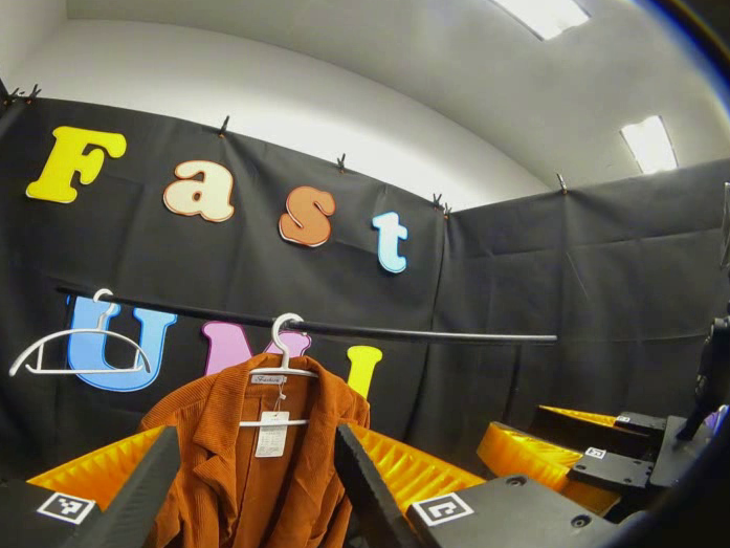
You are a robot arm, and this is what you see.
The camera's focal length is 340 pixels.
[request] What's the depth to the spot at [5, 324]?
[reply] Around 52.6 cm.
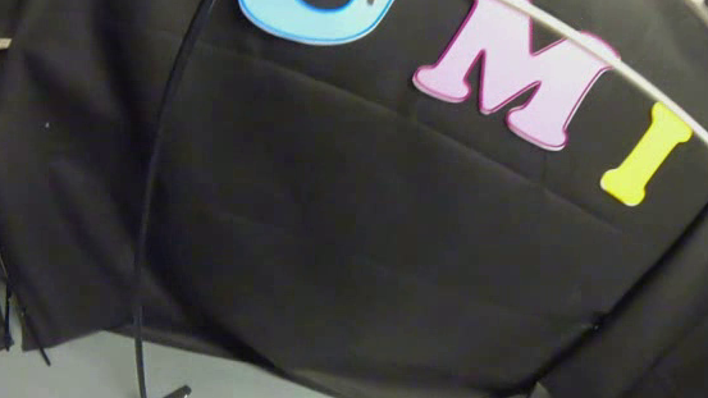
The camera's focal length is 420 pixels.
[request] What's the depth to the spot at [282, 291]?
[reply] Around 98.2 cm.
